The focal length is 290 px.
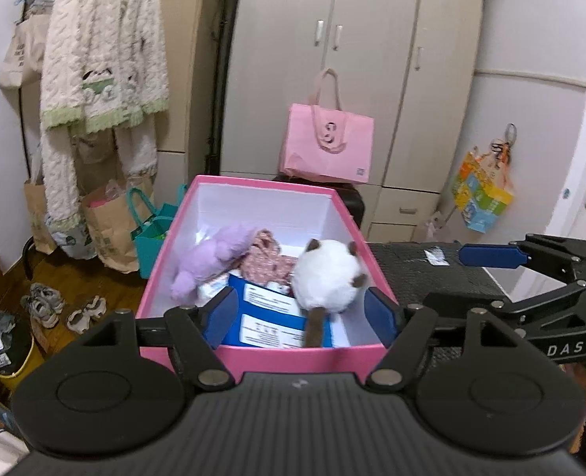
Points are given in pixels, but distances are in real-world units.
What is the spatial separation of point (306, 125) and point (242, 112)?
251mm

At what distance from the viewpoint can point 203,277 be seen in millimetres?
294

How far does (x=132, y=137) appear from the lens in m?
1.015

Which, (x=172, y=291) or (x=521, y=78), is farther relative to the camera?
(x=521, y=78)

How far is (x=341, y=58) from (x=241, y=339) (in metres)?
1.060

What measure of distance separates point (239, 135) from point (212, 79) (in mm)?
404

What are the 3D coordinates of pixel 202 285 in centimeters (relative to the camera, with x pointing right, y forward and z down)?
(-9.8, 30.7, 5.2)

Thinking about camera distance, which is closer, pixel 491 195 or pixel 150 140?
pixel 491 195

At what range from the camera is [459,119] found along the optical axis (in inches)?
43.83

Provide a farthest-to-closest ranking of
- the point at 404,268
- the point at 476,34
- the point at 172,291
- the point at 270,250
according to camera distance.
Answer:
the point at 476,34
the point at 404,268
the point at 270,250
the point at 172,291

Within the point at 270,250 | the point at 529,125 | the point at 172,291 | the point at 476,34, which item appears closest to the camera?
the point at 172,291

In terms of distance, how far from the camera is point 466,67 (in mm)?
979

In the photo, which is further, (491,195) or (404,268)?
(491,195)

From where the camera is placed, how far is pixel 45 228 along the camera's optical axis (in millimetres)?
952

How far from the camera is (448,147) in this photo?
1.187 metres

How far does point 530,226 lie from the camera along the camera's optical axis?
744 millimetres

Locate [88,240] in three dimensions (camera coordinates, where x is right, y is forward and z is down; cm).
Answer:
(-84.2, 99.8, 2.1)

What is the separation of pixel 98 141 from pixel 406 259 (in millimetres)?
1286

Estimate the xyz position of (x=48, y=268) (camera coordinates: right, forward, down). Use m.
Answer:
(-1.242, 1.102, 0.176)

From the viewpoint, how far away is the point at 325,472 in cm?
3.6

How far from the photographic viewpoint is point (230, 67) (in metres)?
0.927

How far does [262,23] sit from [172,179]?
0.785 meters

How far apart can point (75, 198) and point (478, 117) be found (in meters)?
1.609
